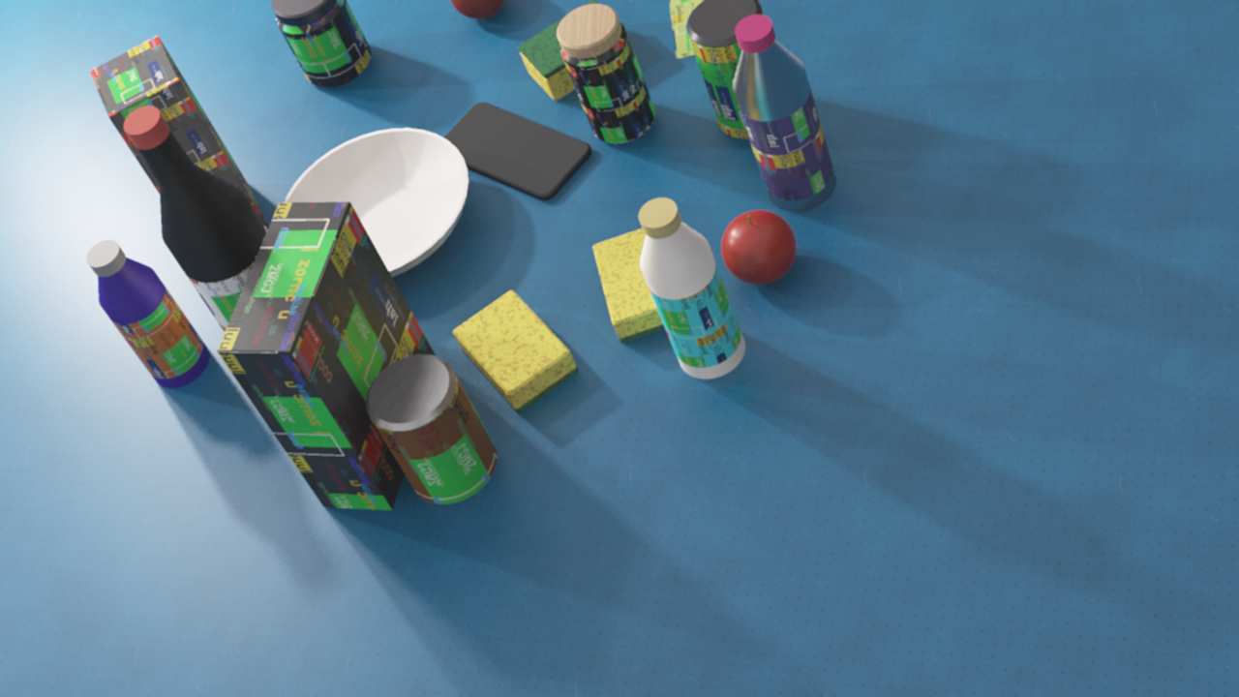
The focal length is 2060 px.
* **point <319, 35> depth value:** 2.0 m.
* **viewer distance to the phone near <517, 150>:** 1.9 m.
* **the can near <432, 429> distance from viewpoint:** 1.6 m.
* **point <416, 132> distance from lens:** 1.9 m.
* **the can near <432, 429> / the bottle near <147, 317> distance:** 0.3 m.
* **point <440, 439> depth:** 1.6 m.
